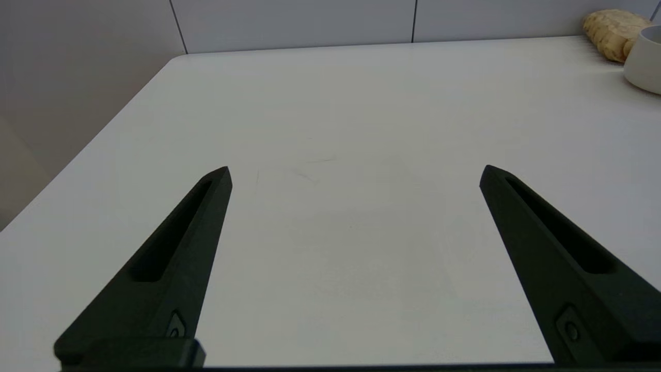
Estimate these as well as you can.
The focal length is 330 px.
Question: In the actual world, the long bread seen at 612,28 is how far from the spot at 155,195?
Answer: 64.5 cm

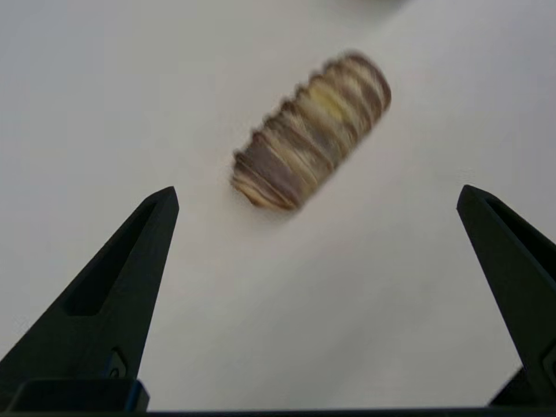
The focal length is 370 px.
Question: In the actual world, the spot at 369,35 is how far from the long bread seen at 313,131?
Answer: 13.0 cm

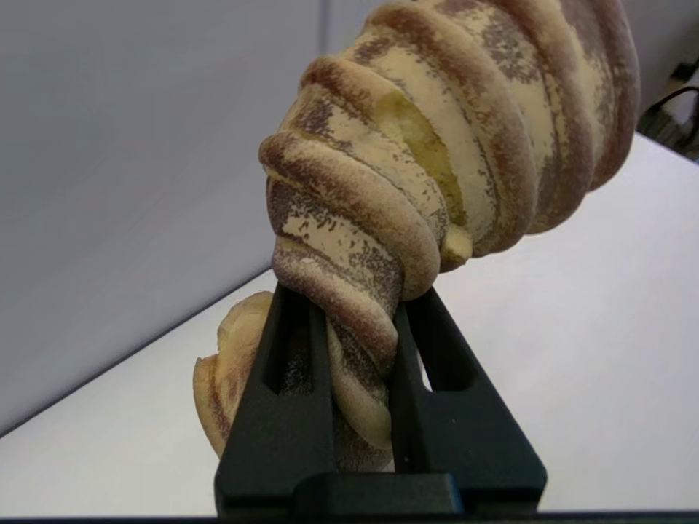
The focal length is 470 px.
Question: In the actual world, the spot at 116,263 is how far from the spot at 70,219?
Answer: 4.3 cm

